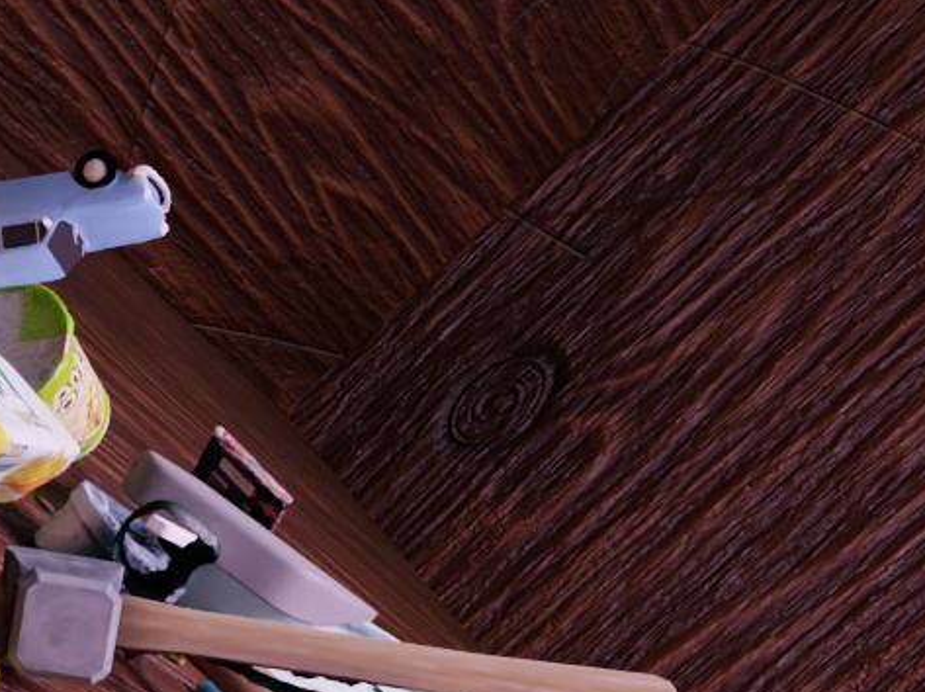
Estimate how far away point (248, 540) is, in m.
1.125
